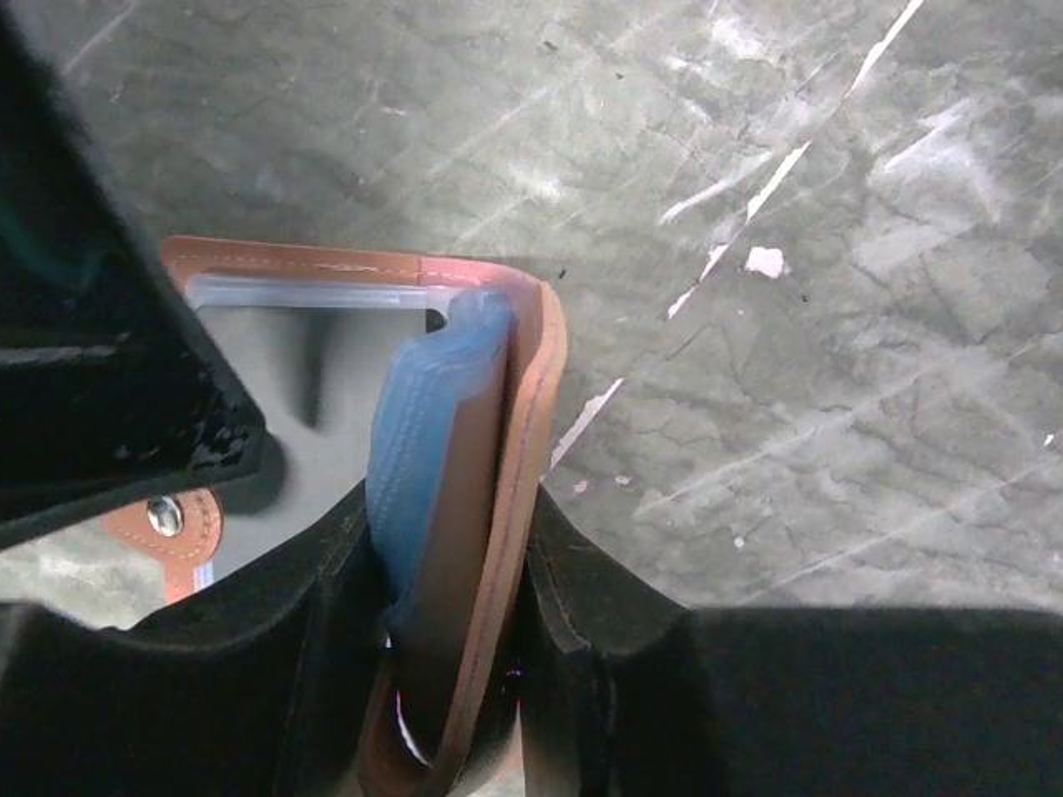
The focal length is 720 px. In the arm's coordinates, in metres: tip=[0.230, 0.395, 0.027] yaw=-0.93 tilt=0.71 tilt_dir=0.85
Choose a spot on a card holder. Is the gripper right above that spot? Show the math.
Card holder: pixel (444, 668)
Going straight down, the gripper lands at: (465, 467)
Offset right in the picture ~ 0.007 m (as if seen from straight overhead; perspective puts the point's pixel left of the landing spot)
Offset up in the picture ~ -0.017 m
Picture right, in the arm's axes = (cos(yaw), sin(yaw)) = (cos(-0.93), sin(-0.93)) = (0.598, -0.802)
Picture up, in the arm's axes = (-sin(yaw), cos(yaw)) = (0.802, 0.598)
Move = offset right * picture right + offset up * picture up = 0.007 * (0.598, -0.802) + (-0.017) * (0.802, 0.598) = (-0.009, -0.016) m
Target = tip + move = (0.230, 0.395) + (-0.009, -0.016) = (0.221, 0.379) m
Distance to move = sqrt((-0.009)**2 + (-0.016)**2) = 0.018 m
Lined up (within 0.02 m)? 0.018 < 0.02, so yes
